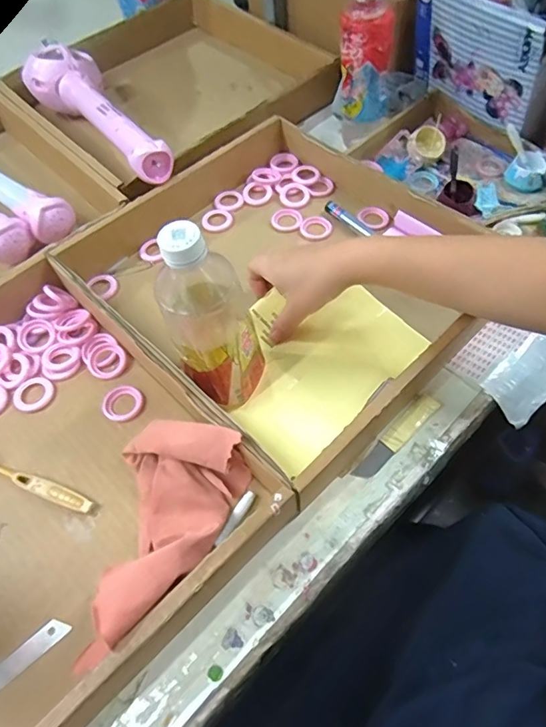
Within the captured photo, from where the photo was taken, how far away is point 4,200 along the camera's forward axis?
1.990 feet

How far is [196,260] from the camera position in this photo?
34.3 centimetres

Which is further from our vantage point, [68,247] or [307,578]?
[68,247]

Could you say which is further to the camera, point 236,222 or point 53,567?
point 236,222

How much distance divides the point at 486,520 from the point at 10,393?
49.8 cm

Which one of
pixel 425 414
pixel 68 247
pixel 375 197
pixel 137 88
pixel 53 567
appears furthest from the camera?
pixel 137 88

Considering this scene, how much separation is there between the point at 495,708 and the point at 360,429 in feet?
0.706

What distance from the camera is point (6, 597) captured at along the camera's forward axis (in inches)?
15.57

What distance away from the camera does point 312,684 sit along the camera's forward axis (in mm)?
453

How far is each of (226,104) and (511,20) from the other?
397 millimetres

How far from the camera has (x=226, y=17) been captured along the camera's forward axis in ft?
2.655

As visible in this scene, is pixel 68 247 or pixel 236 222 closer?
pixel 68 247

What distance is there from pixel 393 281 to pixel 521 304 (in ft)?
0.336

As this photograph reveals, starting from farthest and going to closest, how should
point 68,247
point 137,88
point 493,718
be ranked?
point 137,88, point 68,247, point 493,718

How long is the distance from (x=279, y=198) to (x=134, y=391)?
1.029 feet

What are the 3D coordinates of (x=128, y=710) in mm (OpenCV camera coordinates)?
(-102, 246, 350)

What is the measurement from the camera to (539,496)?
110.4 centimetres

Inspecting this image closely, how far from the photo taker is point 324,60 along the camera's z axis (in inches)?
28.05

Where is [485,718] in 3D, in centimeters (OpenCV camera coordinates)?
(15.1, 25.1, 33.7)

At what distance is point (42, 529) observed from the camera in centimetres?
42.4

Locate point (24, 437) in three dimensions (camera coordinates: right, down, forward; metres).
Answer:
(-0.231, 0.070, 0.470)

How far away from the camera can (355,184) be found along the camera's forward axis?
23.96 inches

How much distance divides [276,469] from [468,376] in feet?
0.735
